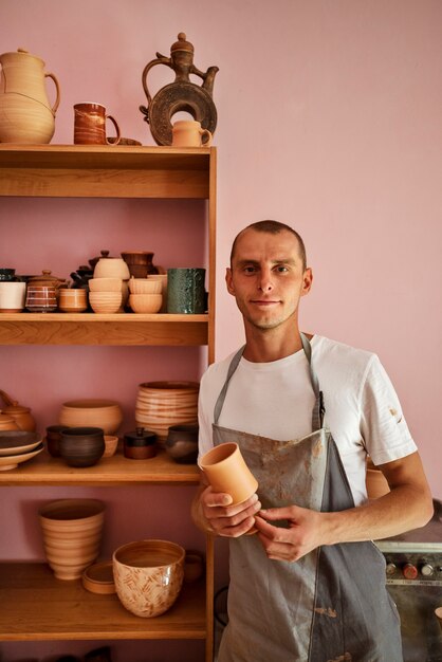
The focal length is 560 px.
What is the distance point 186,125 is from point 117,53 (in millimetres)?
634

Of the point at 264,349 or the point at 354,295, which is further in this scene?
the point at 354,295

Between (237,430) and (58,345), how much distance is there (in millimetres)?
1061

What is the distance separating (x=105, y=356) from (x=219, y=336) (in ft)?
1.63

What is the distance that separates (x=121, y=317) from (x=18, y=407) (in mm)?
652

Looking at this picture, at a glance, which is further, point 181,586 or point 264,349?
point 181,586

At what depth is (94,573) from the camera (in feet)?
7.42

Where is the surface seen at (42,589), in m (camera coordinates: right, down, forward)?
(-0.70, 1.02, 2.20)

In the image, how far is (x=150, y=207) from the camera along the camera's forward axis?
2.36 meters

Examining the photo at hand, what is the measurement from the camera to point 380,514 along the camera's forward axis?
4.74 feet

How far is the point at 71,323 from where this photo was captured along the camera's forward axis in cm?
232

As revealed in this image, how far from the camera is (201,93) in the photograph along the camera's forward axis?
2102mm

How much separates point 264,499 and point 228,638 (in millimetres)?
495

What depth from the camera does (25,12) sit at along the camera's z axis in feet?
7.57

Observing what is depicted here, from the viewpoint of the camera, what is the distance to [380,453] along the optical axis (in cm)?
149

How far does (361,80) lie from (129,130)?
39.1 inches

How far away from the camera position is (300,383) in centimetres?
161

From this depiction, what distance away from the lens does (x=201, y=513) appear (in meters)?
1.70

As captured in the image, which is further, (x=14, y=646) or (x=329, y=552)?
(x=14, y=646)

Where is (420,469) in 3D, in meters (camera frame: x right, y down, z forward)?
(0.54, 0.37, 1.51)

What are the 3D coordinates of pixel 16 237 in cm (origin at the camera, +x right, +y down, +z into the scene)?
(-87, -40, 236)
